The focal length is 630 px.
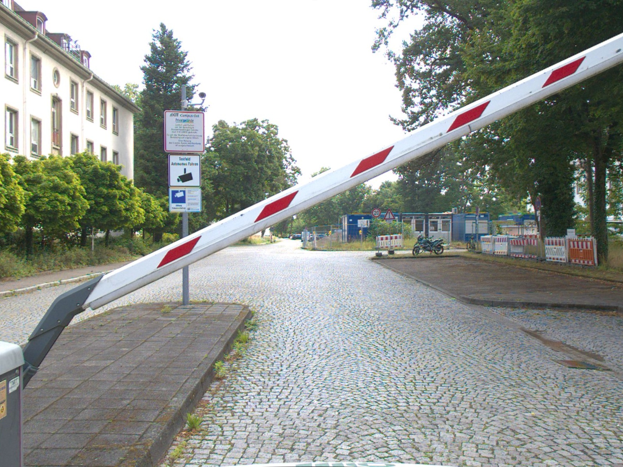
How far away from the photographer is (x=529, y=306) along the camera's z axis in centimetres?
1426

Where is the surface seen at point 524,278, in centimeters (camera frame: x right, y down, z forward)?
(712, 144, 2099)

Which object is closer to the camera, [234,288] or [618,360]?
[618,360]

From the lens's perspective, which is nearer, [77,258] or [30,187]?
[30,187]

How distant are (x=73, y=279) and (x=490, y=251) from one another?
79.4 ft

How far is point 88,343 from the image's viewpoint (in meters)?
7.86

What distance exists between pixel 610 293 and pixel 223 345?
1094cm

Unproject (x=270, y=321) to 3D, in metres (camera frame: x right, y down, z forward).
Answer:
(-0.72, 1.48, 11.07)

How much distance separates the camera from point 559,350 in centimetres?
938

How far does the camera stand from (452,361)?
790cm

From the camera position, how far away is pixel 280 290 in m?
17.0

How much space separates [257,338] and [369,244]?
146ft

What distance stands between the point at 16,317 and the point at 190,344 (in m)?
5.97

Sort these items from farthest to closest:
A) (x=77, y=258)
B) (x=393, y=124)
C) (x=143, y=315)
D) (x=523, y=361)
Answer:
(x=393, y=124), (x=77, y=258), (x=143, y=315), (x=523, y=361)

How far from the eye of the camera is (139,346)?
7.70 metres

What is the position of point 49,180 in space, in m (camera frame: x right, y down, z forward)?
(-10.43, -2.00, 25.07)

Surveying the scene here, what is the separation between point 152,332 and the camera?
8.59 metres

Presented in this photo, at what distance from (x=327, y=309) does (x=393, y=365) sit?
5.53 meters

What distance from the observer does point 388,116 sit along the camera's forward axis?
4573 cm

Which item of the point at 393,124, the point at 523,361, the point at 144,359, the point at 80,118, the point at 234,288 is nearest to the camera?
the point at 144,359

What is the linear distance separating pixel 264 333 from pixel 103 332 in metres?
2.40

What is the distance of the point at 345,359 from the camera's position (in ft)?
26.0

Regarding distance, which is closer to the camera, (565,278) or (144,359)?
(144,359)
